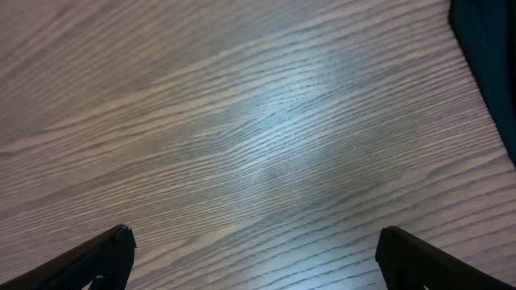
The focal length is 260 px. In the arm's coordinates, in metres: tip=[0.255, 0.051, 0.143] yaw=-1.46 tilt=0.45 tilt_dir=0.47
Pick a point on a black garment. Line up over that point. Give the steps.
Black garment: pixel (482, 23)
Where the gripper would land: (283, 180)
Offset right in the picture ~ 0.157 m
Offset up in the picture ~ 0.130 m
Picture right, in the arm's axes = (cos(yaw), sin(yaw)) = (cos(-1.46), sin(-1.46)) = (0.111, -0.994)
Picture up, in the arm's axes = (-sin(yaw), cos(yaw)) = (0.994, 0.111)
Move = offset right * picture right + offset up * picture up = 0.157 * (0.111, -0.994) + 0.130 * (0.994, 0.111) = (0.147, -0.142) m
New position = tip + move = (0.255, 0.051) + (0.147, -0.142) = (0.402, -0.091) m
Length of the move = sqrt(0.147**2 + (-0.142)**2) = 0.204 m
Lined up to begin with (within 0.02 m)? 0.204 >= 0.02, so no
